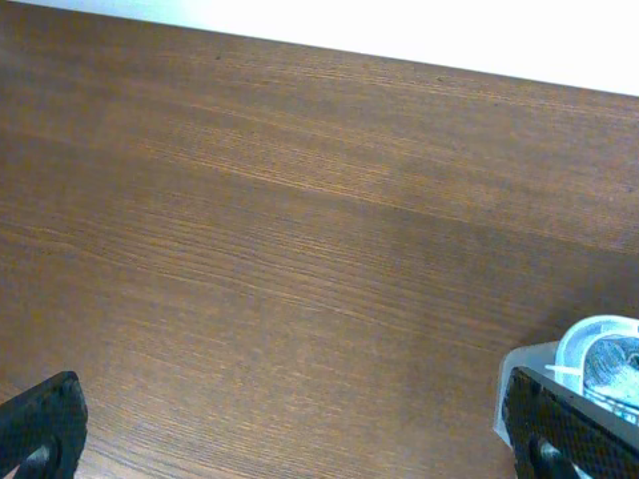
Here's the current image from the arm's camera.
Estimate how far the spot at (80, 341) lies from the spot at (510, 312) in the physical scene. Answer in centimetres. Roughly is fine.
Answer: 37cm
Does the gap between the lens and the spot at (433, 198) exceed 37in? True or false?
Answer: false
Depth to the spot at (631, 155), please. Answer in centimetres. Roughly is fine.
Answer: 39cm
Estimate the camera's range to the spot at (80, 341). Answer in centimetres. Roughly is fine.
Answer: 38cm
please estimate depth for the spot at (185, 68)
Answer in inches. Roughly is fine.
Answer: 17in
